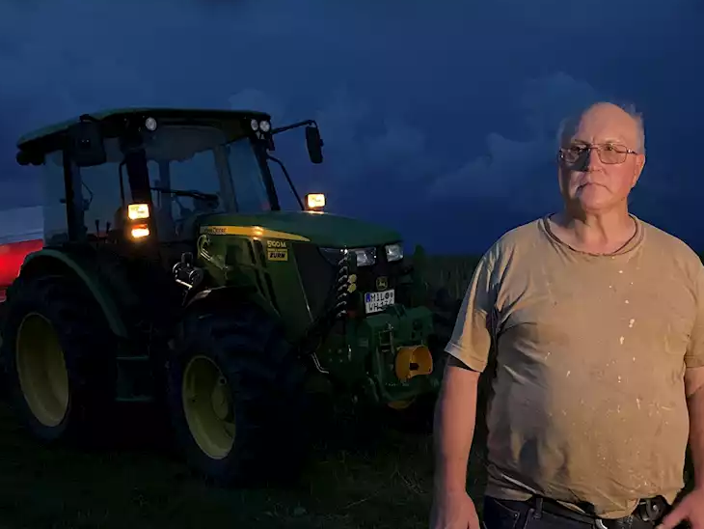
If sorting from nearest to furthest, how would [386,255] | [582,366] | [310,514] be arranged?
[582,366]
[310,514]
[386,255]

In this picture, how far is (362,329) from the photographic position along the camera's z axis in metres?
5.22

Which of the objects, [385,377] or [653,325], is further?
[385,377]

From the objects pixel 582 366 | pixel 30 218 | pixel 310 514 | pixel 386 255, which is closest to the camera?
pixel 582 366

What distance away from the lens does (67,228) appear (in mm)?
6726

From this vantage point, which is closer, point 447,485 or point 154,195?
point 447,485

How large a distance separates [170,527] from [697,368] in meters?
3.30

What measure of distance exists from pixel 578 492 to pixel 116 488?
13.1 feet

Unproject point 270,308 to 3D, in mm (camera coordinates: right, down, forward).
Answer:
(-476, 261, 5395)

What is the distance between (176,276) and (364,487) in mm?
1676

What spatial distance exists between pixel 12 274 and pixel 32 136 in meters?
2.81

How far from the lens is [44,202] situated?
7.04 m

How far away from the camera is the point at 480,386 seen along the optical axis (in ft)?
7.22

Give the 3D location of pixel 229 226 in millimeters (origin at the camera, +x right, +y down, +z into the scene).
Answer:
(-751, -228, 5692)

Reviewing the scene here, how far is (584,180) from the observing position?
1859mm

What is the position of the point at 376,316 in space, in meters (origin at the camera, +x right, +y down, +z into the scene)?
(0.14, 0.30, 5.30)

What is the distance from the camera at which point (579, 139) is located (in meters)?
1.87

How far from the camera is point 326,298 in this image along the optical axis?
17.3 ft

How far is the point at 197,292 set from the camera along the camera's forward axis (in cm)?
554

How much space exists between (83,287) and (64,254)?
258 millimetres

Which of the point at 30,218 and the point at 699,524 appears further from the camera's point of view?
the point at 30,218

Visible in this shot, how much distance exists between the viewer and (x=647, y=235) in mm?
1926

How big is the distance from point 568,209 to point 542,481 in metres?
0.57
